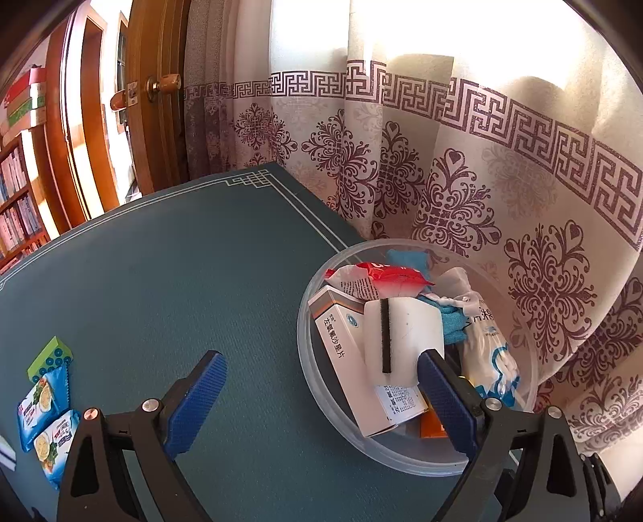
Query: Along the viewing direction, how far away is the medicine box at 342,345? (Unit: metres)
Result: 0.144 m.
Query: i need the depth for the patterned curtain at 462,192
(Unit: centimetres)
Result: 20.2 cm.
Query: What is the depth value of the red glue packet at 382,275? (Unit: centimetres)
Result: 17.4 cm.
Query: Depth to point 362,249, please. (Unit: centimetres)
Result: 23.9 cm.
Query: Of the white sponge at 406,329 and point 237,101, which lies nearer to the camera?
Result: The white sponge at 406,329.
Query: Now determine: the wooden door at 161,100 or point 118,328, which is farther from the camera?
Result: The wooden door at 161,100.
